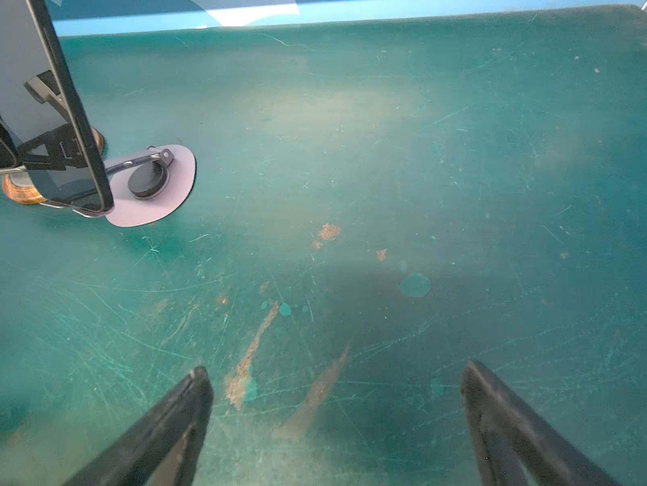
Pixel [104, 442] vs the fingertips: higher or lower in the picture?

Lower

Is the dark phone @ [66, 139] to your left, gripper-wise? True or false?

True

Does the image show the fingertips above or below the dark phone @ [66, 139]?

Below

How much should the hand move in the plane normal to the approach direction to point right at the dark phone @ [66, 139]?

Left: 162mm, then up: 55mm

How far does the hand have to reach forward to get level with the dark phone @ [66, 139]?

112mm

